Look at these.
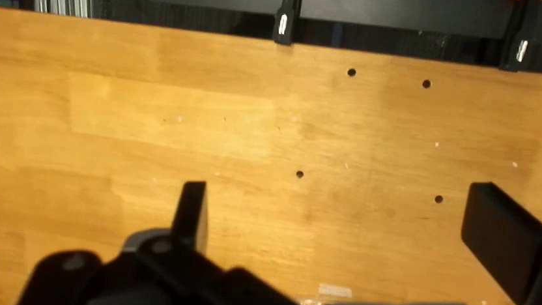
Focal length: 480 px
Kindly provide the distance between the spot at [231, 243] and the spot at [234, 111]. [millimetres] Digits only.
170
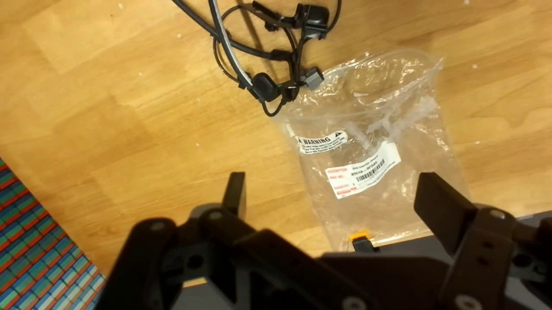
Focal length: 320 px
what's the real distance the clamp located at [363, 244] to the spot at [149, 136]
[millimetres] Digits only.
382
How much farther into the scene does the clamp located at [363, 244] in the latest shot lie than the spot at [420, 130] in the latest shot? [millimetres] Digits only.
71
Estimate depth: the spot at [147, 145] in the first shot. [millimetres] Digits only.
610
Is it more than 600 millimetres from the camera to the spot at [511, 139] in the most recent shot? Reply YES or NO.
NO
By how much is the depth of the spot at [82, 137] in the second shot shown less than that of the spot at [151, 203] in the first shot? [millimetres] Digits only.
96
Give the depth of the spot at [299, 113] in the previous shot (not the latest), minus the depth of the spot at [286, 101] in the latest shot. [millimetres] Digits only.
135
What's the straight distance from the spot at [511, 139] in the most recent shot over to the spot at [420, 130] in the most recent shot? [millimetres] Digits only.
120
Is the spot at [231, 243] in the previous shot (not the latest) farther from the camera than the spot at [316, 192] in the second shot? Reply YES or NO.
YES
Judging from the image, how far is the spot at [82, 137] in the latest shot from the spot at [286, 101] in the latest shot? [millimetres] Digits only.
354
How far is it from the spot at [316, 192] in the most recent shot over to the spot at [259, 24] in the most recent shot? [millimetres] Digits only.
254
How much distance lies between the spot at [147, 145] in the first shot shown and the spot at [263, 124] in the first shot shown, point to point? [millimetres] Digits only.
156
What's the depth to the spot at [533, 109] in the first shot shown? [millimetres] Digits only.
510
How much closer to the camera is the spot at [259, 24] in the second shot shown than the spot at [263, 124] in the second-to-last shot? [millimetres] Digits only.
166
